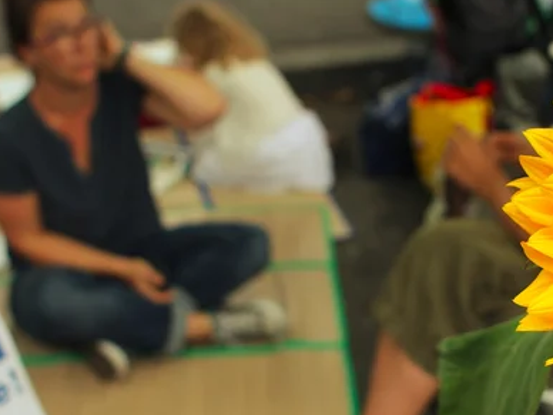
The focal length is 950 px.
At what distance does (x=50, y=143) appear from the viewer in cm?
198

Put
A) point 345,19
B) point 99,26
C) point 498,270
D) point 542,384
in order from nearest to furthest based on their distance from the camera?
point 542,384 < point 498,270 < point 99,26 < point 345,19

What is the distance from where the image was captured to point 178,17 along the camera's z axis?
272 cm

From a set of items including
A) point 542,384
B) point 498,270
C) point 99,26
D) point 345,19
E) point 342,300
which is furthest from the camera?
point 345,19

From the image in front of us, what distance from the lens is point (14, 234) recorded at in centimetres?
207

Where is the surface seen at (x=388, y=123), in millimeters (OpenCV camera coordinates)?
(352, -262, 2984)

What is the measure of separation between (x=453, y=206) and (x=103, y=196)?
77cm

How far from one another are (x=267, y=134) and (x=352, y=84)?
1.00 meters

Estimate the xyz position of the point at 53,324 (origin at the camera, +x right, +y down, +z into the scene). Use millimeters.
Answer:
(-486, 260, 2145)

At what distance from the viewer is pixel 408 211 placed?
283 centimetres

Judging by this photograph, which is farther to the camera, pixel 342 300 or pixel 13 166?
pixel 342 300

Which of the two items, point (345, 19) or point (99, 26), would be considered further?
point (345, 19)

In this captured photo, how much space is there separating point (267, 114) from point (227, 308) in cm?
73

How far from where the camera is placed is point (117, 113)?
2.08 metres

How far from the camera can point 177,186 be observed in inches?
117

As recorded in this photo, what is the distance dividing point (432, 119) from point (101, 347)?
1.13m

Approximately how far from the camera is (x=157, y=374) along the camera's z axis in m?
2.16

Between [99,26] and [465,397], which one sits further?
[99,26]

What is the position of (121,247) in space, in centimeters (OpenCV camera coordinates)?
(-35, 10, 225)

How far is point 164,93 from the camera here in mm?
2111

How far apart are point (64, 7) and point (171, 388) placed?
82 centimetres

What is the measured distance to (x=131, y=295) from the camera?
214 cm

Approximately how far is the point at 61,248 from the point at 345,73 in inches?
74.2
